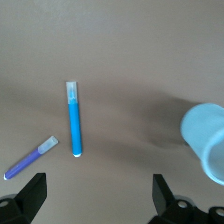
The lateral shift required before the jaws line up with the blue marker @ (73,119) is 5.3 centimeters left.
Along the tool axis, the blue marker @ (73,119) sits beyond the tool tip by 13.9 centimeters.
